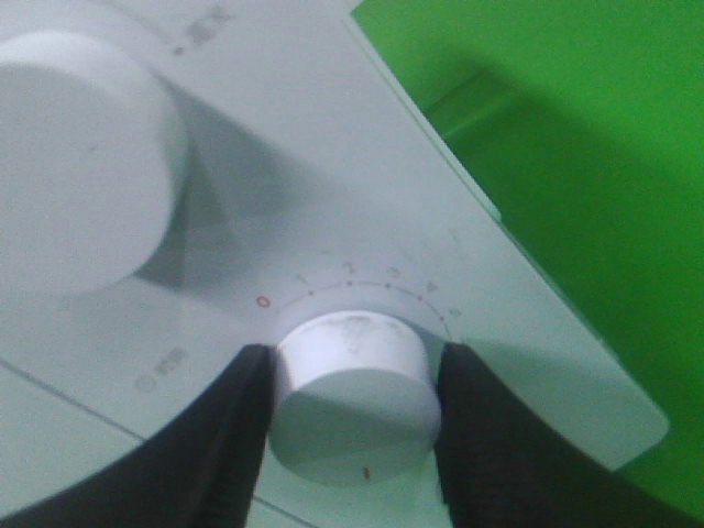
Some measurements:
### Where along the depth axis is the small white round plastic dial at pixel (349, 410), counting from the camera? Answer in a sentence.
From where the picture was taken, the small white round plastic dial at pixel (349, 410) is about 0.106 m away.

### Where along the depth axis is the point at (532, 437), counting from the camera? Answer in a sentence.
From where the picture was taken, the point at (532, 437) is about 0.084 m away.

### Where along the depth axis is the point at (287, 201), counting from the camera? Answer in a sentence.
From where the picture was taken, the point at (287, 201) is about 0.103 m away.

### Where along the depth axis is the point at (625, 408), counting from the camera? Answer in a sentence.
From where the picture was taken, the point at (625, 408) is about 0.147 m away.

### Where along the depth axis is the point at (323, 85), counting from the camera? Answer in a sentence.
From where the picture was taken, the point at (323, 85) is about 0.094 m away.

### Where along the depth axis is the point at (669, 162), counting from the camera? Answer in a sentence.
From where the picture was taken, the point at (669, 162) is about 0.241 m away.

